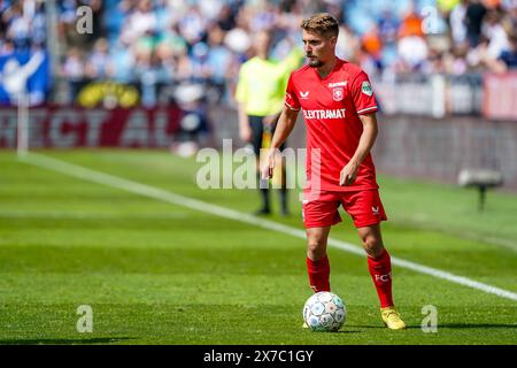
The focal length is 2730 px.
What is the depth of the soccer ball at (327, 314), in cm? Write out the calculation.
Edges: (302, 311), (346, 311)
Actual size ≈ 29.0 cm
Size in the image = 346 - 302 = 44 px
Distance from the camera = focal length × actual size / size in the image = 2730 × 29.0 / 44 = 1799.3 cm
